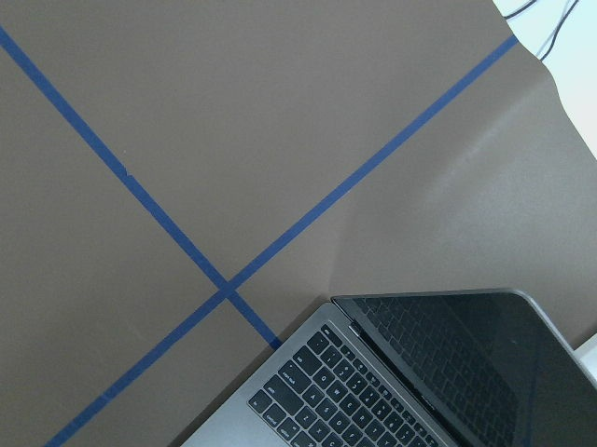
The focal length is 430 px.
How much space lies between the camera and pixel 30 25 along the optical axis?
353 millimetres

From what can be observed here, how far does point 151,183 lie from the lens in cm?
37.8

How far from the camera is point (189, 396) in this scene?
38.9 centimetres

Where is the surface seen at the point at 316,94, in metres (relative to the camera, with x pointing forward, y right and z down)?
(0.410, 0.017, -0.124)

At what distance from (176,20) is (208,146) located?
0.113 metres

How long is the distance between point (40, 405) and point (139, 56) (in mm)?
308

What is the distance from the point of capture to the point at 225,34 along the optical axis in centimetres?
38.9

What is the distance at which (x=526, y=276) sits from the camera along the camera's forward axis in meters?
0.468

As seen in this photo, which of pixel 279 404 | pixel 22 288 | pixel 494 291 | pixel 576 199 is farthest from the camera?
pixel 576 199

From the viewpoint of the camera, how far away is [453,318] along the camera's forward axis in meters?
0.288

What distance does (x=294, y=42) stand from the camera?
1.326ft

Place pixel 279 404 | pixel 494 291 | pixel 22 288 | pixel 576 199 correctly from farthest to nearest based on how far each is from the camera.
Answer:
pixel 576 199
pixel 279 404
pixel 22 288
pixel 494 291

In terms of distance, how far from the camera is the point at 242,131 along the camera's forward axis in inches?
15.55

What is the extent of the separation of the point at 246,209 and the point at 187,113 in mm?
99

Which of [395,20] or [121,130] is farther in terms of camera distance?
[395,20]

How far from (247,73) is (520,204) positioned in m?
0.316

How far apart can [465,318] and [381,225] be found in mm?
162

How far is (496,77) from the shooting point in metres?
0.454

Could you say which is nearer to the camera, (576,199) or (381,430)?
(381,430)

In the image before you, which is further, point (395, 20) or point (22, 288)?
point (395, 20)

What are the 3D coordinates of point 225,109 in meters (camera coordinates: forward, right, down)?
(0.391, -0.066, -0.105)

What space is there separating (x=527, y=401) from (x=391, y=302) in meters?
0.114

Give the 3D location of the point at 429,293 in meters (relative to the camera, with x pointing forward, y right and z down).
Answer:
(0.289, 0.088, 0.046)
